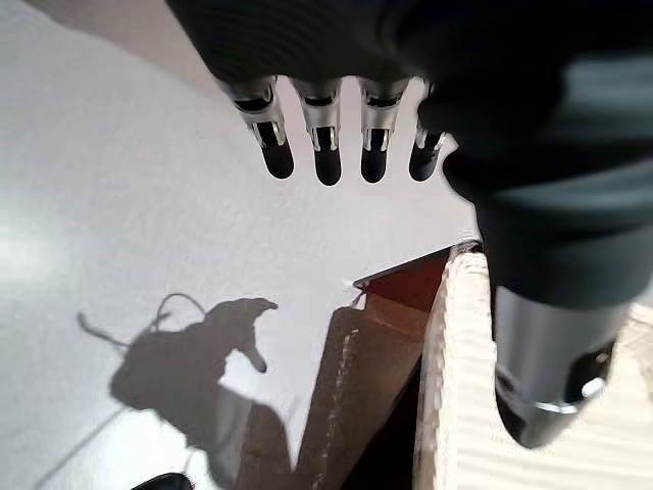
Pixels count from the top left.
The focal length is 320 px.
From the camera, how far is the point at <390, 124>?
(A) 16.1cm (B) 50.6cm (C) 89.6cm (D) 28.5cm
A
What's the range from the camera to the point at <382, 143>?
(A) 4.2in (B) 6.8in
B
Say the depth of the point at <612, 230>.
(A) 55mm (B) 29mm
A
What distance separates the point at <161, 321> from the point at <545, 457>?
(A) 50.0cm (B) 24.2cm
A
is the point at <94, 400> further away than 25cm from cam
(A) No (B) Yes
B
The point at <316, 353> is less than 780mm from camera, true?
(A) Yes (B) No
A
